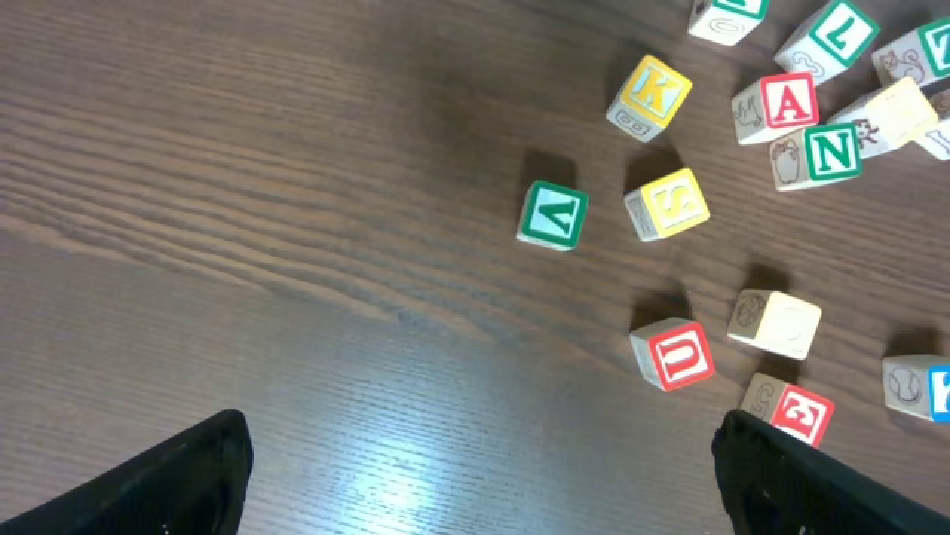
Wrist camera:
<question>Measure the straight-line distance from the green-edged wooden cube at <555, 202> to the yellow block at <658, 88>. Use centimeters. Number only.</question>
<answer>8.4</answer>
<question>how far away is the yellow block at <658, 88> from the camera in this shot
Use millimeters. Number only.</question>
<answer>260</answer>
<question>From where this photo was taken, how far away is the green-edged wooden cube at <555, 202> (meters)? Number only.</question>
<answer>0.257</answer>
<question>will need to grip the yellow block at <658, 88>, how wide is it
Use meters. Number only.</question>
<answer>0.031</answer>
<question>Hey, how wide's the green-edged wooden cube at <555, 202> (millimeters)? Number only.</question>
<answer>33</answer>
